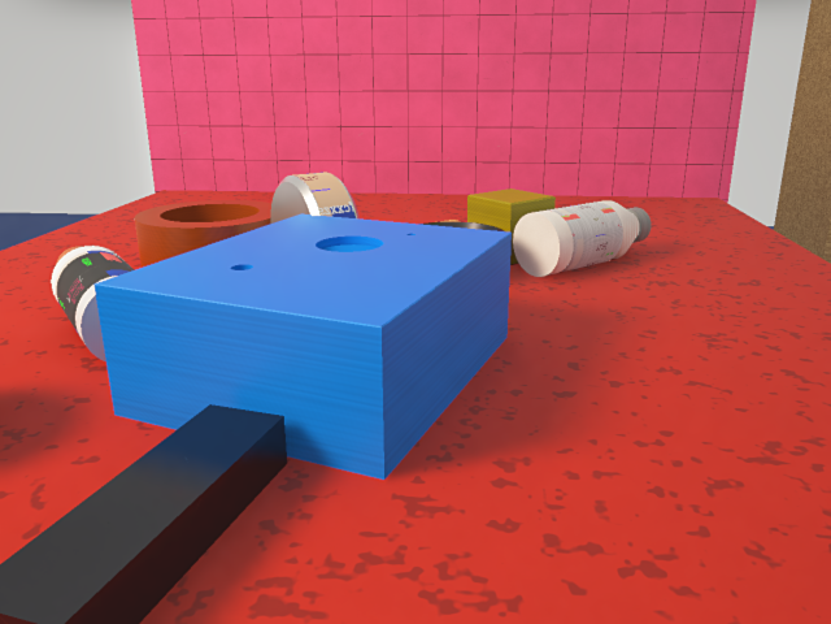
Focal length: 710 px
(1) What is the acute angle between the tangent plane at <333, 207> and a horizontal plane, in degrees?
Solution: 54
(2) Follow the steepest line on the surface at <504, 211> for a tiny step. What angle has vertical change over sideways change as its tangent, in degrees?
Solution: 90
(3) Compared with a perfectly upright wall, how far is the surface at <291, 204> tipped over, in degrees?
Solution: 0
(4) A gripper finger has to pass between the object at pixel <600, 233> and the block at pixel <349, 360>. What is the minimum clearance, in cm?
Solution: 12.4
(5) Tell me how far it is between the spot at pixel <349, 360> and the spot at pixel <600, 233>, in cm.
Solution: 34.0
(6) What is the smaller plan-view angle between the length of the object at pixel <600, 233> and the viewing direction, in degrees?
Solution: 54
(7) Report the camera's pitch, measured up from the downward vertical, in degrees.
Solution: 71
